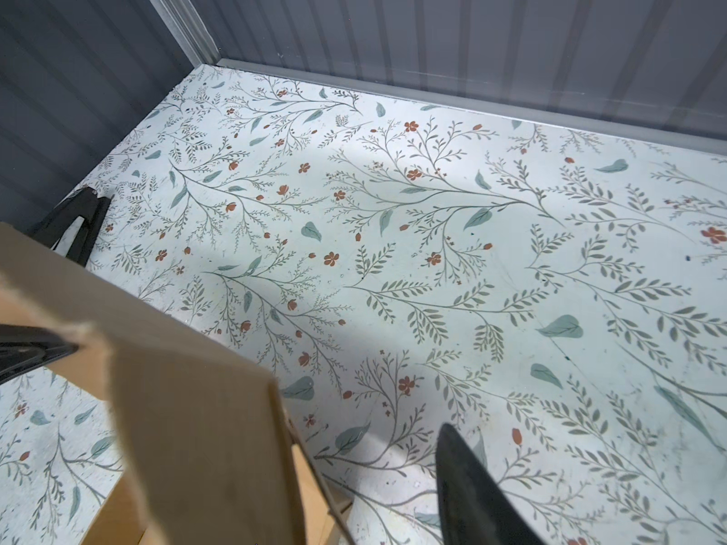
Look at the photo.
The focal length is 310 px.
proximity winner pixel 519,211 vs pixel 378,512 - pixel 378,512
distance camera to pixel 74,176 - 540 millimetres
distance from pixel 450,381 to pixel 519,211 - 168 millimetres
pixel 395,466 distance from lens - 234 millimetres
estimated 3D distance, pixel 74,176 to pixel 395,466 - 688 millimetres
